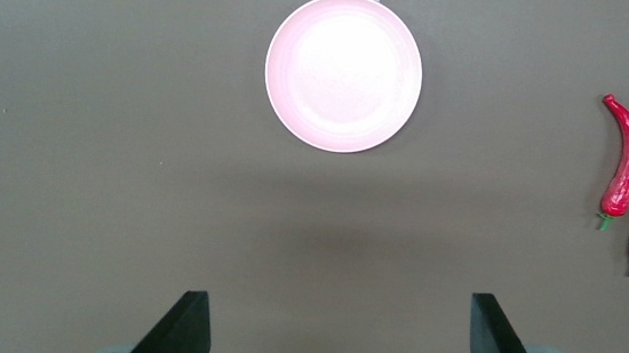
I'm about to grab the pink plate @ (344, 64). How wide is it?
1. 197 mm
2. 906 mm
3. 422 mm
1
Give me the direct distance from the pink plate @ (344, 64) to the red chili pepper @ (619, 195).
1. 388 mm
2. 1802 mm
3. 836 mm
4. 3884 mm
1
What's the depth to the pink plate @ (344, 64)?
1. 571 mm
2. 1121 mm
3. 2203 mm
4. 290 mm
1
